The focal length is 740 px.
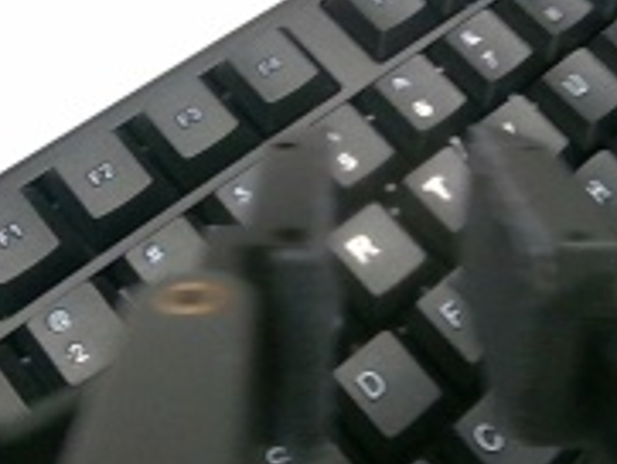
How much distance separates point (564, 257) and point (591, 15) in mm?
95

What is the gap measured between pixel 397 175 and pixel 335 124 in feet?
0.049

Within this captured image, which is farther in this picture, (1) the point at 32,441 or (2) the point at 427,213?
(2) the point at 427,213

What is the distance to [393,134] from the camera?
0.143m

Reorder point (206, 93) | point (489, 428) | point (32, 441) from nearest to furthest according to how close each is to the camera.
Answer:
point (32, 441) → point (489, 428) → point (206, 93)

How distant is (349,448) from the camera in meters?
0.117

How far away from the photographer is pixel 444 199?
0.437ft

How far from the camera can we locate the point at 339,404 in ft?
0.392

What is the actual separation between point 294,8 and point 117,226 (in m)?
0.058

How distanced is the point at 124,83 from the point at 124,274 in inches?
2.21

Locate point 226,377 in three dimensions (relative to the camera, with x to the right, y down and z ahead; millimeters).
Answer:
(-7, 13, 69)

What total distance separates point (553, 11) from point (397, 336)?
78mm

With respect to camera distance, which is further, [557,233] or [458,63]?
[458,63]

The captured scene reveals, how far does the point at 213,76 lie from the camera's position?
0.146m

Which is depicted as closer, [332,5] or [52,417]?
[52,417]

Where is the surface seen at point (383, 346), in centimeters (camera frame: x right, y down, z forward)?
(1.3, 1.9, 12.1)

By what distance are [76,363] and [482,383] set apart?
66 mm

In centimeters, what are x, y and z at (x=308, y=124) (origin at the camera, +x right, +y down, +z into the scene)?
(0.0, -2.0, 14.1)

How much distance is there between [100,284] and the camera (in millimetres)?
126

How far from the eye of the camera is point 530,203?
0.287 feet

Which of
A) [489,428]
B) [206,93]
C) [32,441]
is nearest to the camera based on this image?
[32,441]

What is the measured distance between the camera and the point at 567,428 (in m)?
0.084

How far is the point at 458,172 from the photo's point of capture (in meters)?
0.136
